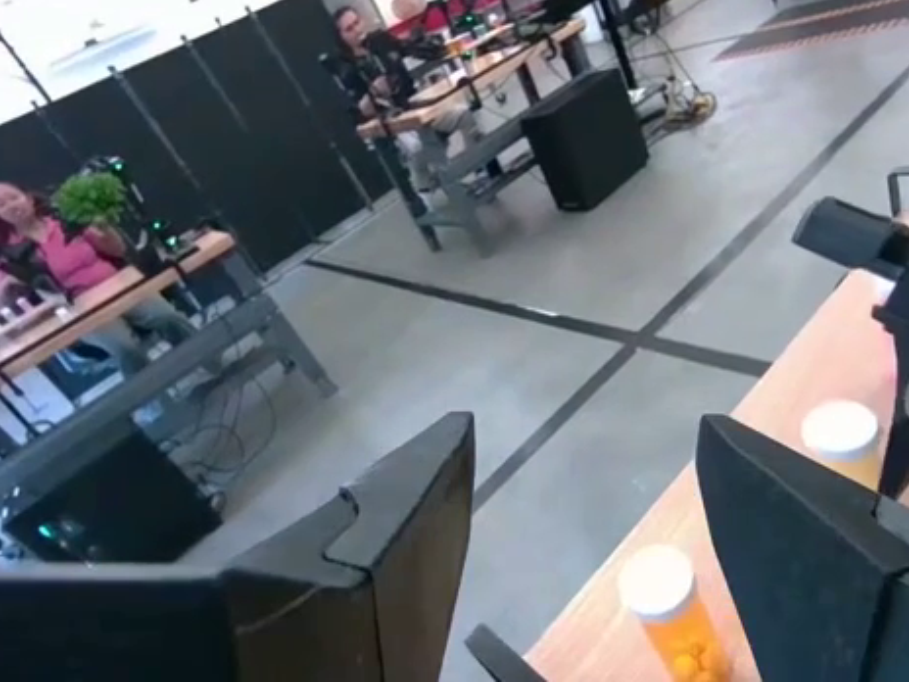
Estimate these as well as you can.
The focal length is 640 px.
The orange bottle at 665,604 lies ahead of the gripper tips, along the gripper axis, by 68mm.
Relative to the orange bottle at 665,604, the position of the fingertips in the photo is higher.
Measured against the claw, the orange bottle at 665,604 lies right.
